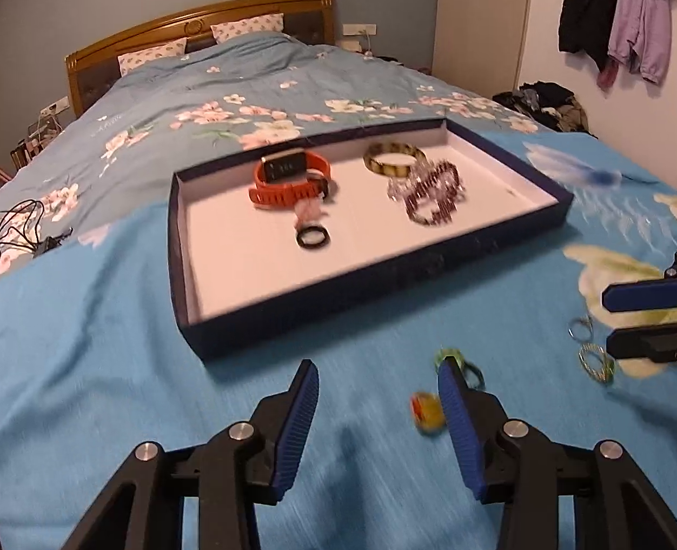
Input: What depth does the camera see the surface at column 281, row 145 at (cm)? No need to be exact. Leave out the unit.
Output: 29
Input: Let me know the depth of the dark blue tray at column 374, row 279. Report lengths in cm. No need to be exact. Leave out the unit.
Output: 18
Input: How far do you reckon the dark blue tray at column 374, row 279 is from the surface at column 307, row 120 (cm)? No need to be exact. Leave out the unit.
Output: 53
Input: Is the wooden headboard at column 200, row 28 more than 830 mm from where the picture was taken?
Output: Yes.
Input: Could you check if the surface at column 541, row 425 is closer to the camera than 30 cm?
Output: Yes.
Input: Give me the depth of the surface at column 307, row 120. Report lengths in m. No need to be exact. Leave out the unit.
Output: 0.60
